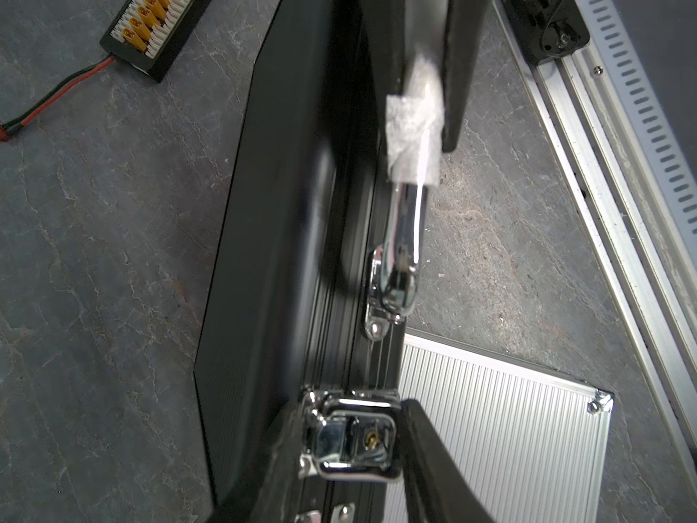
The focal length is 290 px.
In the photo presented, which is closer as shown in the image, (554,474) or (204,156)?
(554,474)

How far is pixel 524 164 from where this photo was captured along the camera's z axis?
0.315 metres

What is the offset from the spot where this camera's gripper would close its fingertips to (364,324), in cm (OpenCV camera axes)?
(0.5, -2.8, 0.5)

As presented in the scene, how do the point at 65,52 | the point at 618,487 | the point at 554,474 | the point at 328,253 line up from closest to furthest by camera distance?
the point at 328,253, the point at 554,474, the point at 618,487, the point at 65,52

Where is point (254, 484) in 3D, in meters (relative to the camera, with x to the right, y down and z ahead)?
(-0.020, 0.045, 0.064)

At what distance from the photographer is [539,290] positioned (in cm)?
30.4

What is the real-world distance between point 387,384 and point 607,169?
1.204 ft

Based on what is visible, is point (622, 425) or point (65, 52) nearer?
point (622, 425)

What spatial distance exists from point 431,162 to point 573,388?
25.3 centimetres

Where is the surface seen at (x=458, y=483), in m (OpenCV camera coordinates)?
(0.023, 0.043, 0.061)

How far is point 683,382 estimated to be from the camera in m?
0.296

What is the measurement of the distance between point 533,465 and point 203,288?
33.0 cm

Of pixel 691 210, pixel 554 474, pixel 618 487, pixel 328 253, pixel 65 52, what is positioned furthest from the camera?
pixel 65 52

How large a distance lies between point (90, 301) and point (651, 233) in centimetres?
59.6

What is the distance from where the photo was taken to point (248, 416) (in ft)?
0.318

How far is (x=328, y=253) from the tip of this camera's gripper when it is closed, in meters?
0.051

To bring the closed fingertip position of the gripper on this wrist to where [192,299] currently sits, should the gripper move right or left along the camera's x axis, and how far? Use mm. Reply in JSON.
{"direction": "left", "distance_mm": 163}

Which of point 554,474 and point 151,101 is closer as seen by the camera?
point 554,474

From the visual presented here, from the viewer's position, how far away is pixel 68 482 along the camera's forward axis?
29.4cm

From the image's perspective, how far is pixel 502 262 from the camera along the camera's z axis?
0.307 metres

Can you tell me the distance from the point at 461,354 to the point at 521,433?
7.2 cm

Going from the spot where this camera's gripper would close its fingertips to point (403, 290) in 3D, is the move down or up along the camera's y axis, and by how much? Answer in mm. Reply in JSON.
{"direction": "up", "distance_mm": 40}

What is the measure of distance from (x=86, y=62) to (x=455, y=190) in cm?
44.0

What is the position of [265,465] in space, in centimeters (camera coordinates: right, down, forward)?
(-1.9, 4.4, 6.9)

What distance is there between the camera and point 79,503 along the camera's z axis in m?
0.293

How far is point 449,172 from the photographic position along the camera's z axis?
316 millimetres

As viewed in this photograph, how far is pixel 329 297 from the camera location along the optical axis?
10.0 centimetres
